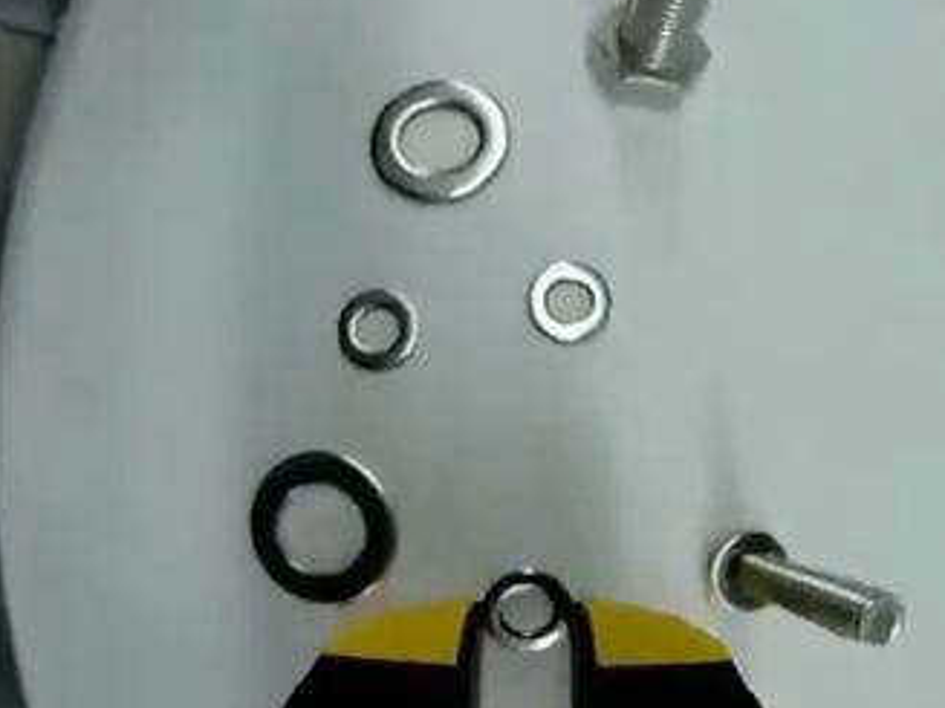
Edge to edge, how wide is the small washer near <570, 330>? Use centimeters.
2
